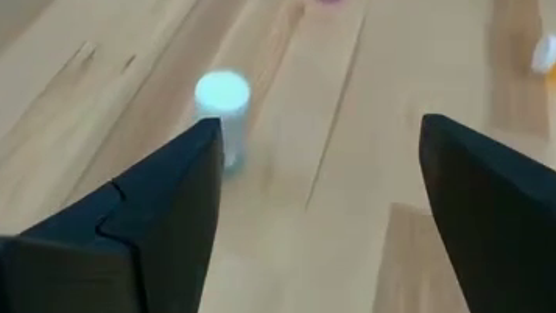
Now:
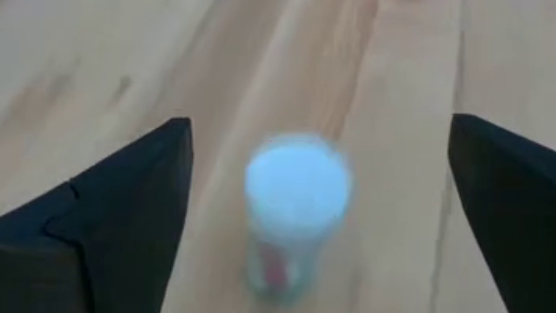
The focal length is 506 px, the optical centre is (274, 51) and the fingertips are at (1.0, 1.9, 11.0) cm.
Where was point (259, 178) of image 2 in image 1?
[204, 90]
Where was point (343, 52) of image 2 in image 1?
[276, 40]
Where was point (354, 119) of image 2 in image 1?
[277, 83]
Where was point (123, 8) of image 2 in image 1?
[128, 13]
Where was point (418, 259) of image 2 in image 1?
[308, 162]
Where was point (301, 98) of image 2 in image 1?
[243, 68]
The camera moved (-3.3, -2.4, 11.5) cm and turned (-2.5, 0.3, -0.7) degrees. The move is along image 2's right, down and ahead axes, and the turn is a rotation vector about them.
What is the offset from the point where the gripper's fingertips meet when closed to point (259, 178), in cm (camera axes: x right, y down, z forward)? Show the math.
Match in image 1: (204, 90)
Lens distortion: small
With the camera's turn undone = (204, 90) rotated by (2.5, -0.3, 0.7) degrees = (201, 67)
Parallax in y = 67 - 178 = -111 px
Pixels from centre = 67 - 51 = 16 px
Depth = (focal length · move down - pixels from centre · move ahead) / parallax = (506 · (-2.4) - 16 · 11.5) / (-111) = (-1214.4 - 184) / (-111) = -1398.4 / (-111) = 12.6 cm
Right of the camera = (x - centre x) · depth / focal length = (259 - 274) · 12.6 / 506 = -0.4 cm
Down from the camera = (y - centre y) · depth / focal length = (178 - 51) · 12.6 / 506 = 3.2 cm
Offset = (right, down, depth) - fingertips = (-0.4, 3.2, 12.6) - (1.0, 1.9, 11.0) = (-1.4, 1.3, 1.6) cm
Between the fingers? maybe
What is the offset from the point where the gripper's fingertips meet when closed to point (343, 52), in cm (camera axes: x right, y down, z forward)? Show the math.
Match in image 1: (276, 40)
Lens distortion: small
With the camera's turn undone = (276, 40) rotated by (2.5, -0.3, 0.7) degrees = (274, 18)
Parallax in x = 274 - 343 = -69 px
Pixels from centre = 274 - 274 = 0 px
Depth = (focal length · move right - pixels from centre · move ahead) / parallax = (506 · (-3.3) - 0 · 11.5) / (-69) = (-1669.8 - 0) / (-69) = -1669.8 / (-69) = 24.2 cm
Right of the camera = (x - centre x) · depth / focal length = (343 - 274) · 24.2 / 506 = 3.3 cm
Down from the camera = (y - centre y) · depth / focal length = (52 - 51) · 24.2 / 506 = 0.0 cm
Offset = (right, down, depth) - fingertips = (3.3, 0.0, 24.2) - (1.0, 1.9, 11.0) = (2.3, -1.9, 13.2) cm
Between the fingers? no
